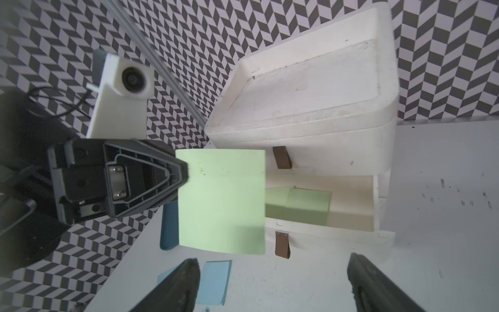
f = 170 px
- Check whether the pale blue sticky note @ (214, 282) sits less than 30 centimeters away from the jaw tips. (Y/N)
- N
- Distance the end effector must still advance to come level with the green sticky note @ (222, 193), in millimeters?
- About 52 millimeters
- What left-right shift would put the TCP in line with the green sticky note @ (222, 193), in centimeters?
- Left: 3.2 centimeters
